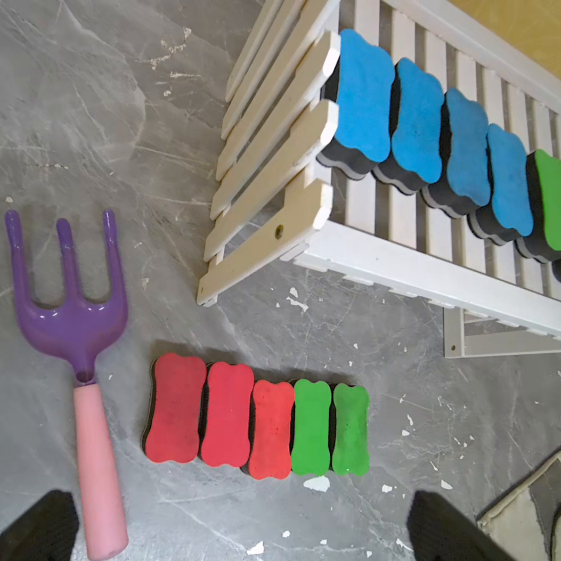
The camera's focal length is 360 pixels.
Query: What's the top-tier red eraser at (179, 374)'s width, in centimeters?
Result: 3.5 cm.
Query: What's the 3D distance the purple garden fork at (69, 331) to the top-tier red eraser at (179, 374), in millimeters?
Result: 81 mm.
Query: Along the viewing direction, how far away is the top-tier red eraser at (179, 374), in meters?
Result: 0.263 m.
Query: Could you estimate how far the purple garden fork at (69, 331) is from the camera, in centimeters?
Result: 24.8 cm.
